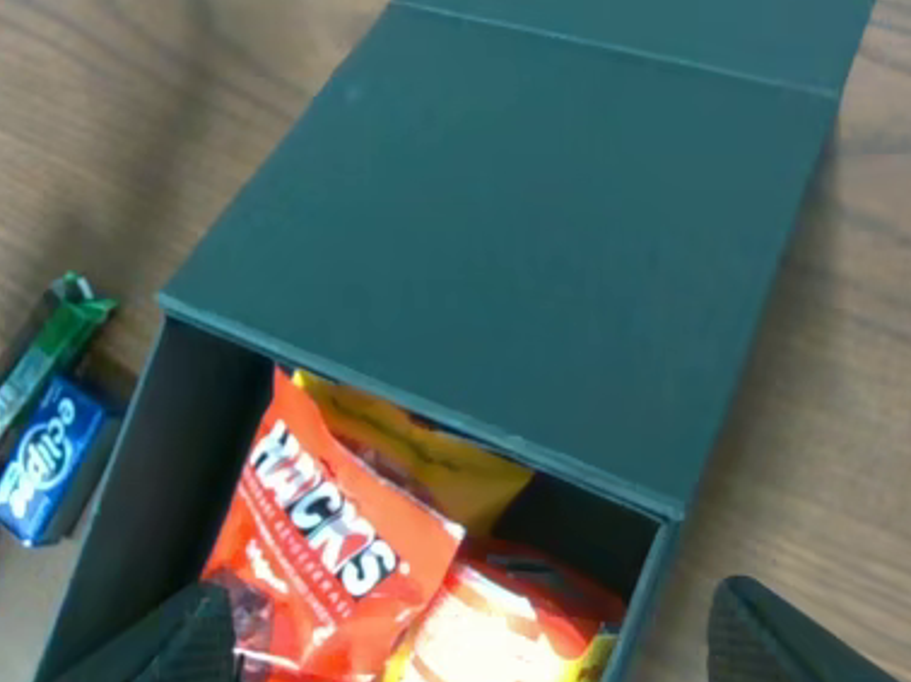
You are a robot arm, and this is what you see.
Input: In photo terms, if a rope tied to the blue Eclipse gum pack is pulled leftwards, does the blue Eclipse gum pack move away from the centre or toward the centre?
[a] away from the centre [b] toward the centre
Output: a
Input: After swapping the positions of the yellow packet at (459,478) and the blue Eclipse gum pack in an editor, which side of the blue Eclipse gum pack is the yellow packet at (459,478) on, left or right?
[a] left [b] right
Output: a
